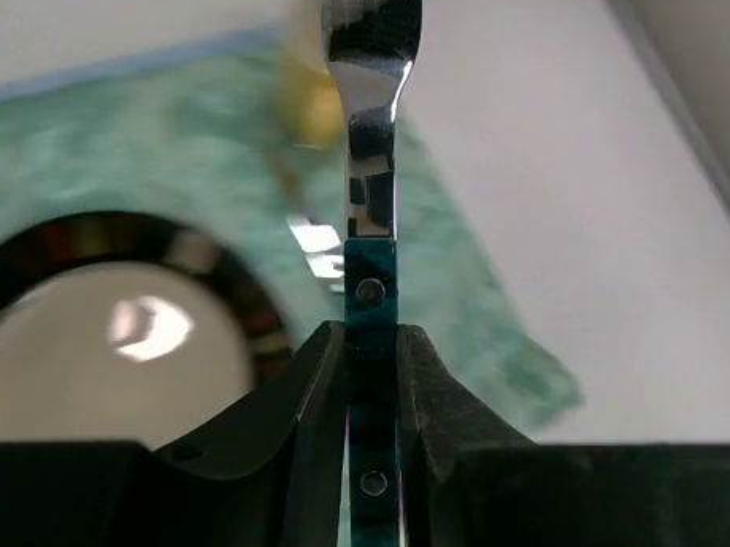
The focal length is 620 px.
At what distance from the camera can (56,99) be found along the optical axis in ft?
1.434

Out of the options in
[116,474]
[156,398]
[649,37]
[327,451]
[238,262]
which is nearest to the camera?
[116,474]

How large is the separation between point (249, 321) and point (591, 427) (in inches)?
11.07

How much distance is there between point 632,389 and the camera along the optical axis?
1.670 feet

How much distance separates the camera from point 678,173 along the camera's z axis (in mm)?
600

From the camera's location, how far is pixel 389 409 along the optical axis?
133 mm

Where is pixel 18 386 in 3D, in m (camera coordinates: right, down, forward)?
(-0.207, 0.067, 0.378)

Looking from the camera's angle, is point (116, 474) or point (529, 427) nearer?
point (116, 474)

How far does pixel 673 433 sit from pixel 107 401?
0.438 metres

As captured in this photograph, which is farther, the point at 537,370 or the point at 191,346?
the point at 537,370

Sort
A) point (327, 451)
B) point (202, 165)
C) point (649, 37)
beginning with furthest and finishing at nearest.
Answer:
point (649, 37) → point (202, 165) → point (327, 451)

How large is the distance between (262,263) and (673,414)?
36.4 cm

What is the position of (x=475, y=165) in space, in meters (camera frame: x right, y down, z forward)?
(0.095, -0.093, 0.529)

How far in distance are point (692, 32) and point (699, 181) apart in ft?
0.524

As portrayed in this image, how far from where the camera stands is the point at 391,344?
0.439 ft

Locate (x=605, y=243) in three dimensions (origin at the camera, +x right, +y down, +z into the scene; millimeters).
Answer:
(216, -27, 547)

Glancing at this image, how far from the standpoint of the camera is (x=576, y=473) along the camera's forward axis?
0.033 meters

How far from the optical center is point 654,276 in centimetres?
55.2

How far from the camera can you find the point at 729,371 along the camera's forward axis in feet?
1.789

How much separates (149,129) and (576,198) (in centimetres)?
36.2

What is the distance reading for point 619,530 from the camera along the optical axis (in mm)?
31

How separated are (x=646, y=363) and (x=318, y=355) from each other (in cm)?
47.8

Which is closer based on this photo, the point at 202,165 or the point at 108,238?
the point at 108,238
